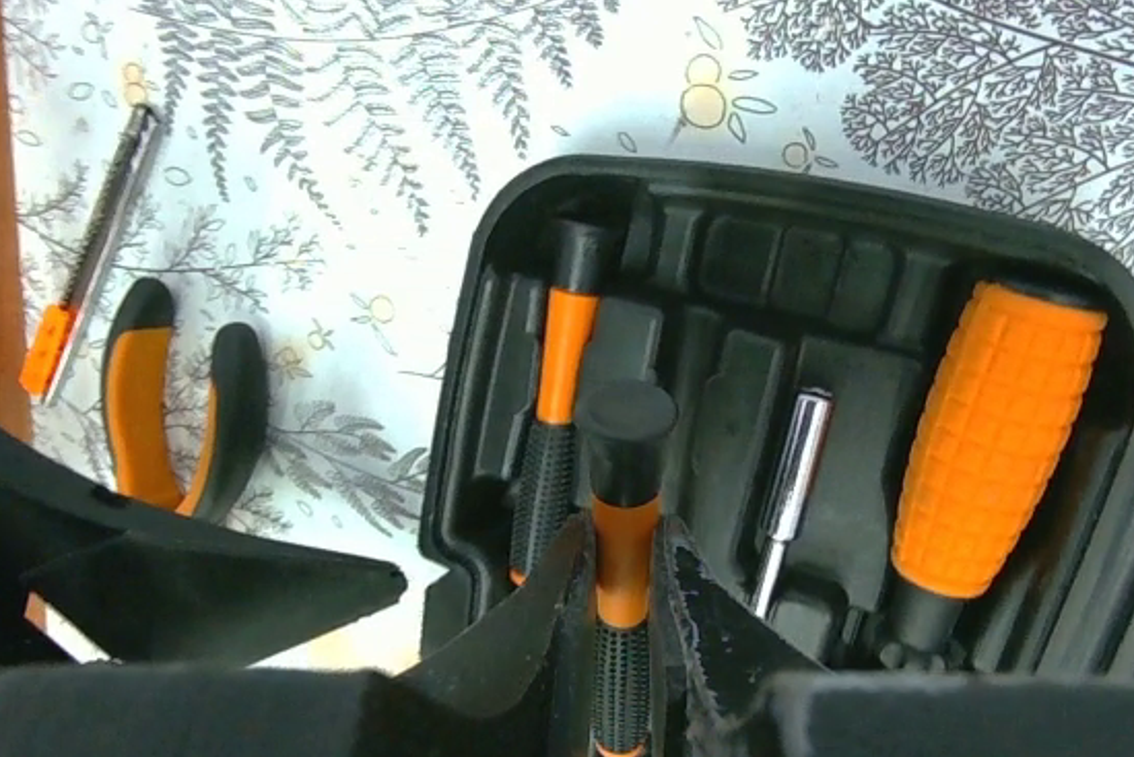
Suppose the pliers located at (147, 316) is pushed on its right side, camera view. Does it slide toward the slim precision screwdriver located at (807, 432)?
No
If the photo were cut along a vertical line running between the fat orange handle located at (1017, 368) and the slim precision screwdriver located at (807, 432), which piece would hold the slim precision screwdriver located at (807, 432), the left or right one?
Left
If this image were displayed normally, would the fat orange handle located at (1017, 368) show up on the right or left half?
Right
